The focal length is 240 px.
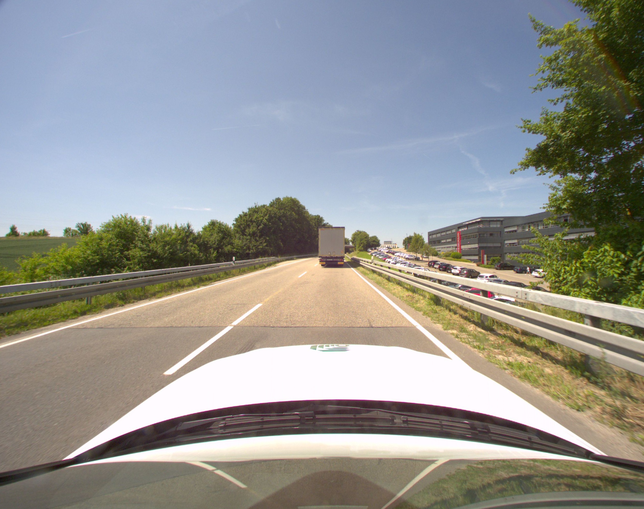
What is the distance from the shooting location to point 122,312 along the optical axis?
6.78 m

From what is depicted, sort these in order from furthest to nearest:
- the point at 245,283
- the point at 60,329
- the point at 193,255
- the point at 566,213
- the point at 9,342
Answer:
the point at 193,255
the point at 245,283
the point at 566,213
the point at 60,329
the point at 9,342

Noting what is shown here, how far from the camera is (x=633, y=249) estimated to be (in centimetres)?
549

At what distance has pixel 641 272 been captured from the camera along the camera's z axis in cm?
520

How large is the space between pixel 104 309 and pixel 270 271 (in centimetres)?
1441

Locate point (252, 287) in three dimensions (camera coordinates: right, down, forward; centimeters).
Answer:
(-350, 159, 1135)

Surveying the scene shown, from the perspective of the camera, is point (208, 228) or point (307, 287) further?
point (208, 228)

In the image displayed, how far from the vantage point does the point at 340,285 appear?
1127cm

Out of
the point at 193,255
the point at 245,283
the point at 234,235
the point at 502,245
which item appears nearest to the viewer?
the point at 245,283

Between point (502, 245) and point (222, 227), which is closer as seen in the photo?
point (222, 227)

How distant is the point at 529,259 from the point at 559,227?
1.57m

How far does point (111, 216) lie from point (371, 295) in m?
26.3

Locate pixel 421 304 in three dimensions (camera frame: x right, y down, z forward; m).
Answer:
(2.80, 1.49, 7.08)

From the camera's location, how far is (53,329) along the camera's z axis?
17.4 ft

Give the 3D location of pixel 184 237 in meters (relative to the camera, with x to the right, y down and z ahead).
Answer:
(-17.42, -1.83, 29.59)

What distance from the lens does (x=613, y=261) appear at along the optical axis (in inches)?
250

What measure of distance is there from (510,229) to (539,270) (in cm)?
6563

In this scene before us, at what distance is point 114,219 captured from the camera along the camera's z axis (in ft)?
76.4

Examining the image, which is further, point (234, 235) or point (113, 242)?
point (234, 235)

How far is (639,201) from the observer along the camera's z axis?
6012 mm

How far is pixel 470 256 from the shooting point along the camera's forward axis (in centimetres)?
7852

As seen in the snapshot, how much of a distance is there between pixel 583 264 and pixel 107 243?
98.0 ft

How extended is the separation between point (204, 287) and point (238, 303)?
17.7ft
